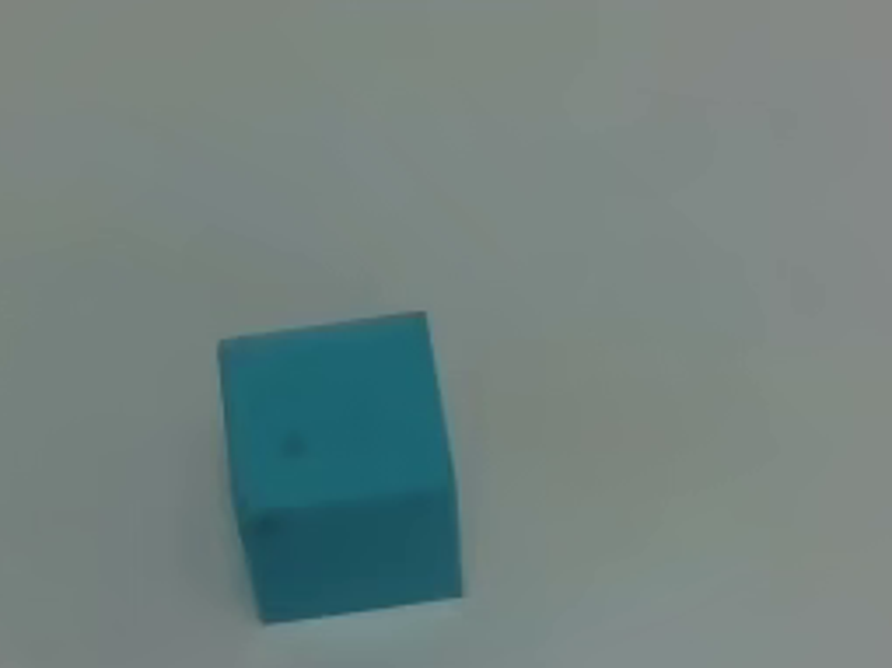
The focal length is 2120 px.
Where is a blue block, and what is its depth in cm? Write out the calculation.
Position in the image: (341, 459)
Edge pixels: (321, 326), (360, 610)
Size in the image = sqrt((360 - 321)^2 + (610 - 326)^2) = 287 px
Actual size: about 5.2 cm
Depth = focal length * actual size / size in the image = 2120 * 5.2 / 287 = 38.4 cm
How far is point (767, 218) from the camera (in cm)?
43.6
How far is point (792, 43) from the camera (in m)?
0.463
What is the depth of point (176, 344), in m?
0.431
